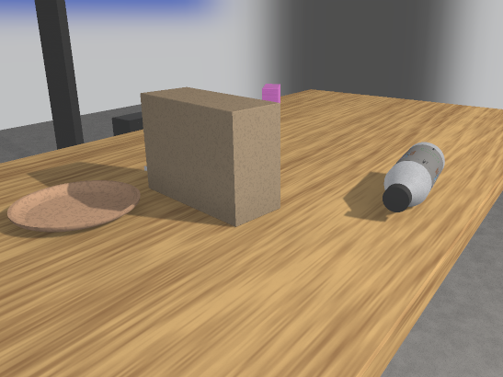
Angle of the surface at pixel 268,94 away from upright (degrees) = 1
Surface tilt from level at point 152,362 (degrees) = 0
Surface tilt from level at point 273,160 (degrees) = 90
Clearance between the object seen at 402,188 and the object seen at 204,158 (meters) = 0.12
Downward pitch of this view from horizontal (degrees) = 21
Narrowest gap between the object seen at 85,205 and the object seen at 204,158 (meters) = 0.03
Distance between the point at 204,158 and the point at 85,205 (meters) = 0.16
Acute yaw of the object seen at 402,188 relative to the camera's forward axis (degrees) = 31
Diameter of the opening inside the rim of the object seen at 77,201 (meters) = 0.14
